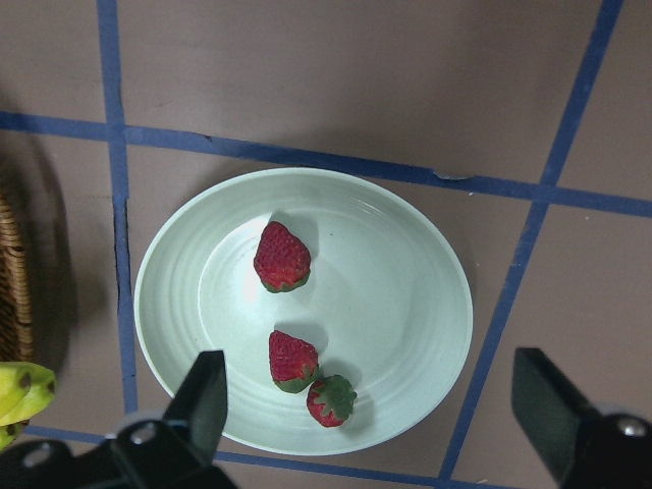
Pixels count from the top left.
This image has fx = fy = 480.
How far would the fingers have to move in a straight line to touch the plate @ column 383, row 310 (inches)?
About 5.4 in.

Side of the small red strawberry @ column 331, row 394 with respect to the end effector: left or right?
That's left.

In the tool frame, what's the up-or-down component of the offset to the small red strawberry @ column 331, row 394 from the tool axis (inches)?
Just 3.3 in down.

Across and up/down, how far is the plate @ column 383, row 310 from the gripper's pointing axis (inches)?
Move the gripper 0.6 in right and 1.2 in down.

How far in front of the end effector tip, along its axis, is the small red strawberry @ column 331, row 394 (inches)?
About 4.9 in, forward only.

